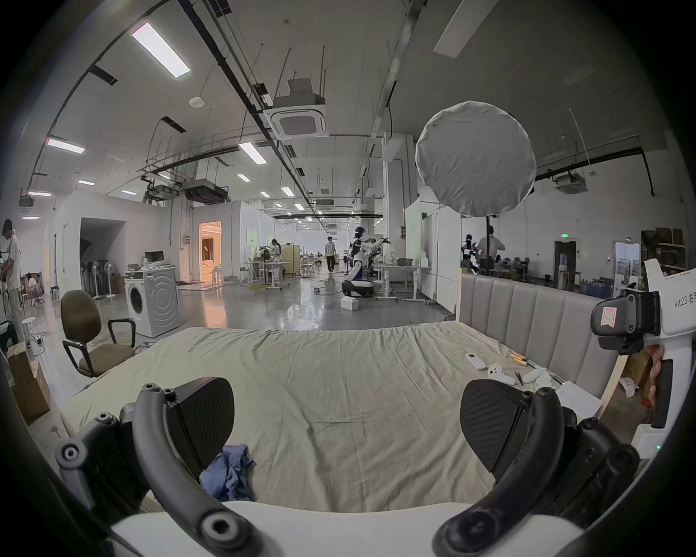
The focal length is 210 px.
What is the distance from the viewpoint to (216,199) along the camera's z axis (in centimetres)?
577.8

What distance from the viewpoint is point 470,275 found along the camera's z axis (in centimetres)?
119.5

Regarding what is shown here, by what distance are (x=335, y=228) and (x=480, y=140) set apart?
20.221 ft

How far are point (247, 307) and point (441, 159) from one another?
3828mm

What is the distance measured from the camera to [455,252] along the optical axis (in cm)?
282.3

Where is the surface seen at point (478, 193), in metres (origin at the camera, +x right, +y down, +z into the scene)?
(0.899, -0.592, 1.161)

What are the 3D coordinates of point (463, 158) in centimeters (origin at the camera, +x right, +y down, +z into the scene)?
(73.9, -77.5, 103.9)

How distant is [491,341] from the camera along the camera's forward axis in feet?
3.068

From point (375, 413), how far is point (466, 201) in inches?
56.24

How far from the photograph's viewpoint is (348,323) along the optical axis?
9.463ft

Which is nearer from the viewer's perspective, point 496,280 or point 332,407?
point 332,407

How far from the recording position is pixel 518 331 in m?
0.773

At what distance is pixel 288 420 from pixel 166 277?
263.3cm

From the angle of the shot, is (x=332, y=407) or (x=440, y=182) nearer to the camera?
(x=332, y=407)

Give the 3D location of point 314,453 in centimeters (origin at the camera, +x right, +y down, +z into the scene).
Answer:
(-8.4, 42.7, 38.6)

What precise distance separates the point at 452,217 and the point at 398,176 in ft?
11.616

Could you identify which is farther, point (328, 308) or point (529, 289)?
point (328, 308)

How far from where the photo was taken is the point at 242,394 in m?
0.588

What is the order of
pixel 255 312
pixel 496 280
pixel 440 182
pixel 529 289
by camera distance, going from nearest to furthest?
1. pixel 529 289
2. pixel 496 280
3. pixel 440 182
4. pixel 255 312

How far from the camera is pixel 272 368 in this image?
2.560 ft

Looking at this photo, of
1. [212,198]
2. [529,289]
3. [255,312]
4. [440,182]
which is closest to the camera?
[529,289]

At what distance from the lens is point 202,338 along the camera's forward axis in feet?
3.275

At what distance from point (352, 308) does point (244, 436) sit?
3.106 meters
